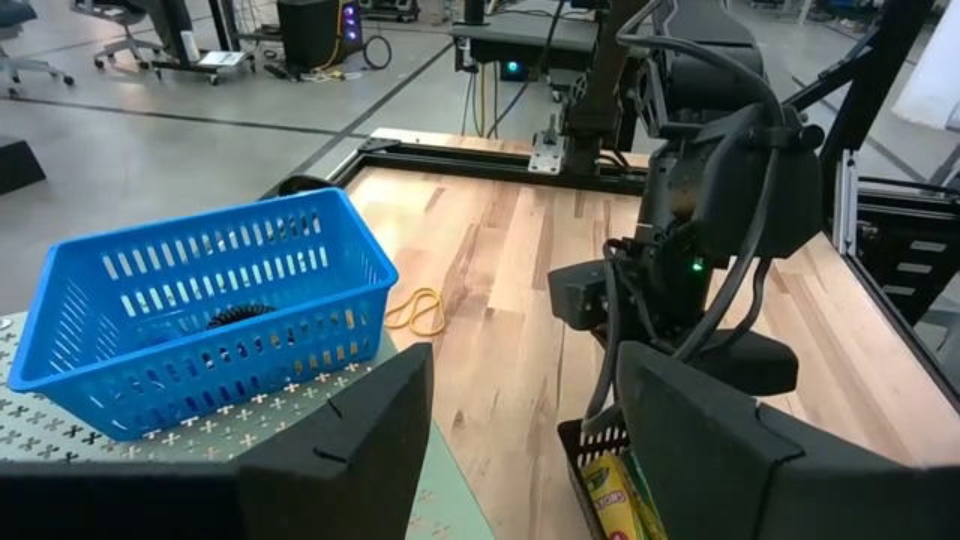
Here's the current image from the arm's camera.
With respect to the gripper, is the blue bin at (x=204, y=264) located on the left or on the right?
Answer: Left
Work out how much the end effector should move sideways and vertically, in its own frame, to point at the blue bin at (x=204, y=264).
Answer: Left 17.6 cm, down 3.7 cm
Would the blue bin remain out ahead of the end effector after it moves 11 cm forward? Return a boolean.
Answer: True
